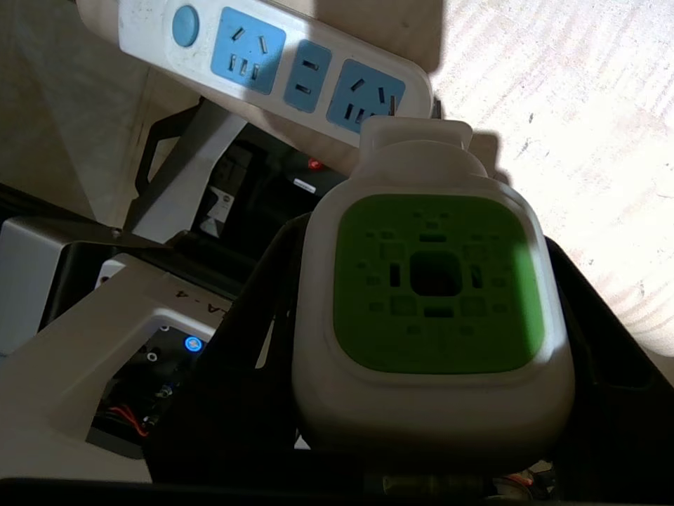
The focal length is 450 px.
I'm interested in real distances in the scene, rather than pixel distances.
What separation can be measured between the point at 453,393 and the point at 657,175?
25.9cm

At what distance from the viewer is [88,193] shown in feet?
4.069

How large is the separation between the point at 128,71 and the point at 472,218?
118.5 centimetres

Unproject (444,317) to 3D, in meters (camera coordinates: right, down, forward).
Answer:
(0.019, 0.011, 0.078)

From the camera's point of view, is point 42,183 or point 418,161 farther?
point 42,183

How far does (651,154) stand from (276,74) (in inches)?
8.57

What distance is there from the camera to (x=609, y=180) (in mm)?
256

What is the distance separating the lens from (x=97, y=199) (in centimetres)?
124.1

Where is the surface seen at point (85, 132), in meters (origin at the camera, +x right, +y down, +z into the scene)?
(-0.613, -0.295, 1.169)

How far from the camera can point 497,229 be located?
0.277 feet

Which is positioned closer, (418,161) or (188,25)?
(418,161)

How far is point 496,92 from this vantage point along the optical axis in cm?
25.0

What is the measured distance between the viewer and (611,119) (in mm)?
244

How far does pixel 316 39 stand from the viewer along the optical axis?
235mm

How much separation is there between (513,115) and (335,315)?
0.727 ft

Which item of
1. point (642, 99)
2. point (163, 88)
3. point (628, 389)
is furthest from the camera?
point (163, 88)

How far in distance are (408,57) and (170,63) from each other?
130 millimetres

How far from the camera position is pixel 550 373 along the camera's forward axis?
0.072 meters

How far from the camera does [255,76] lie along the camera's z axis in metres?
0.248

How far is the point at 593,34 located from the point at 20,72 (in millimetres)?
1304

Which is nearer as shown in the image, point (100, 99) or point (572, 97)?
point (572, 97)

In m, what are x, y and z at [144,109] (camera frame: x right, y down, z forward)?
(-0.449, -0.337, 1.110)

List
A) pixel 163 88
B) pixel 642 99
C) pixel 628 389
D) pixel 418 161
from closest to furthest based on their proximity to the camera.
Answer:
pixel 628 389 < pixel 418 161 < pixel 642 99 < pixel 163 88
